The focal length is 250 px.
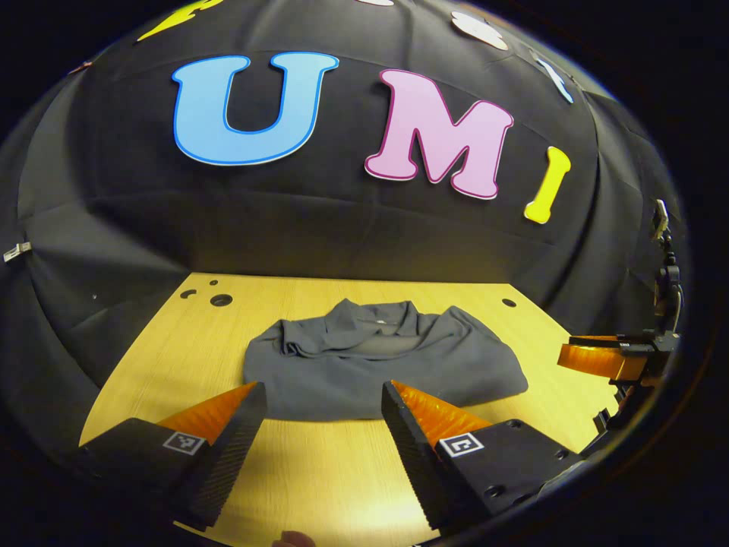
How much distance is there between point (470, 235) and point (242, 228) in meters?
0.582

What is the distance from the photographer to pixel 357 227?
0.546 m

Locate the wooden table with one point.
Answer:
[311, 470]

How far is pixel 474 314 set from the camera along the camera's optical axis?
590 mm

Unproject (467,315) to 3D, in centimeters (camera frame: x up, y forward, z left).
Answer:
(-11.2, 54.4, -25.2)

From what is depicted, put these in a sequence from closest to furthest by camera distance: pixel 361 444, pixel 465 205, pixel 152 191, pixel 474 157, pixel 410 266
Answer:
pixel 361 444, pixel 152 191, pixel 474 157, pixel 465 205, pixel 410 266

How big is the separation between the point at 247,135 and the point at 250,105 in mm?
72

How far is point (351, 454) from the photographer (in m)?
0.218

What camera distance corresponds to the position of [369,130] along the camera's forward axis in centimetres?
40.6

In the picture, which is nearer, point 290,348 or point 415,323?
point 290,348

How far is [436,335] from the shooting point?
0.475 m

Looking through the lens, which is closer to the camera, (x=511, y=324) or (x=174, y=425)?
(x=174, y=425)

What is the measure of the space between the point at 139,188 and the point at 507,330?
3.155 feet

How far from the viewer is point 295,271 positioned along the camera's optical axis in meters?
0.605

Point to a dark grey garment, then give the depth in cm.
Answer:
(373,365), 37.2 cm

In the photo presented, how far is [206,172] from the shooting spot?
368mm

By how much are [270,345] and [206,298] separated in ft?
0.745

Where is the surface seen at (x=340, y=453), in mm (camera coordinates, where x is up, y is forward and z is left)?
(-247, 218, 17)

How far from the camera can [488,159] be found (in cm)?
48.0
